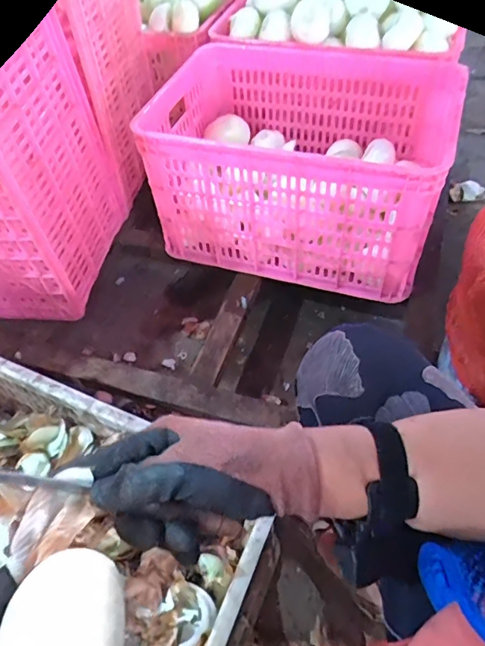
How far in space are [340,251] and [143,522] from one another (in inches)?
25.98

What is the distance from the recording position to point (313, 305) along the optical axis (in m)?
1.15

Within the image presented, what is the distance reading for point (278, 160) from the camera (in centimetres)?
74.5

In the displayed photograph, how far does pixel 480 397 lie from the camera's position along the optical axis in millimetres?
708

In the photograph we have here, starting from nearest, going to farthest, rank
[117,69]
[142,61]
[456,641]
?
1. [456,641]
2. [117,69]
3. [142,61]

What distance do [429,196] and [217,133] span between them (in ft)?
1.58

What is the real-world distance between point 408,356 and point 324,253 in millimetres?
473

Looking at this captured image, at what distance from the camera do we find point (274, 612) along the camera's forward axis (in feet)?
2.33

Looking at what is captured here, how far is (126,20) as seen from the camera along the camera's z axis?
934mm

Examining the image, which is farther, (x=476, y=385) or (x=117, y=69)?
(x=117, y=69)

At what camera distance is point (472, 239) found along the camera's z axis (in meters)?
0.66

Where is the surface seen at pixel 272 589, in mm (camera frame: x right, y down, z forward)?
(45, 399, 720)

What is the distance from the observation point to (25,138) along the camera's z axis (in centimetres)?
70.0

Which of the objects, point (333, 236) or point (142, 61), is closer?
point (333, 236)

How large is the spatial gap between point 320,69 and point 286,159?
0.32m

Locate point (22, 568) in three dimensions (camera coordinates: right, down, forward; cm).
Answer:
(-12.5, 13.9, 27.2)

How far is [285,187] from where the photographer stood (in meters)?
0.79

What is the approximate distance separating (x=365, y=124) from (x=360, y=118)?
1.13 inches

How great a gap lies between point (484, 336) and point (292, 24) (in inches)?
27.72

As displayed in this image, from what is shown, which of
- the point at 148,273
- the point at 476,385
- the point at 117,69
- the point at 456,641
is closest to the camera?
the point at 456,641

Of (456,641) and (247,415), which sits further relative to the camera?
(247,415)

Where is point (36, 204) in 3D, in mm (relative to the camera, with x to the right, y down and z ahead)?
(-316, -183, 740)

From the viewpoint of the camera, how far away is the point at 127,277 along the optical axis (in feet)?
3.96
